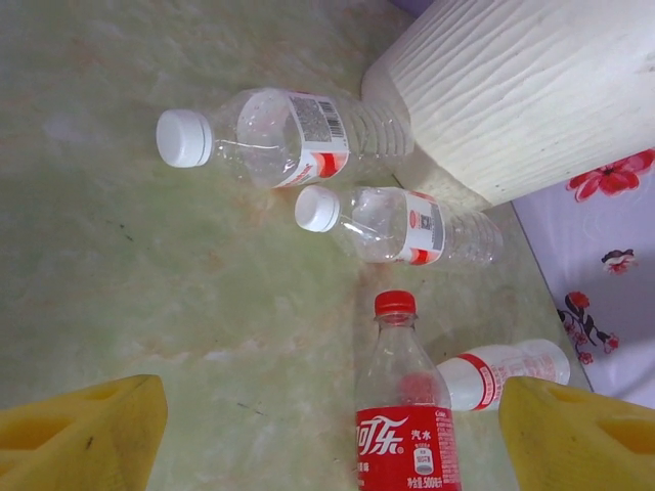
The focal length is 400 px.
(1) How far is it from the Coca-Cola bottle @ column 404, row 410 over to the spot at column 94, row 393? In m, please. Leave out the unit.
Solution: 0.195
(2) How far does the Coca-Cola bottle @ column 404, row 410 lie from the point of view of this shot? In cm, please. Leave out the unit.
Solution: 23.8
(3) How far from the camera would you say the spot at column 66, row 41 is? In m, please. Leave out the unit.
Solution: 0.236
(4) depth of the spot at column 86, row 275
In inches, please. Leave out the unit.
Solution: 7.8
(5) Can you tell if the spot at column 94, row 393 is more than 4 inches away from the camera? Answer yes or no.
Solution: No.
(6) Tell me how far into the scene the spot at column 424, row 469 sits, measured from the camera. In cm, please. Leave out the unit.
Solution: 22.2
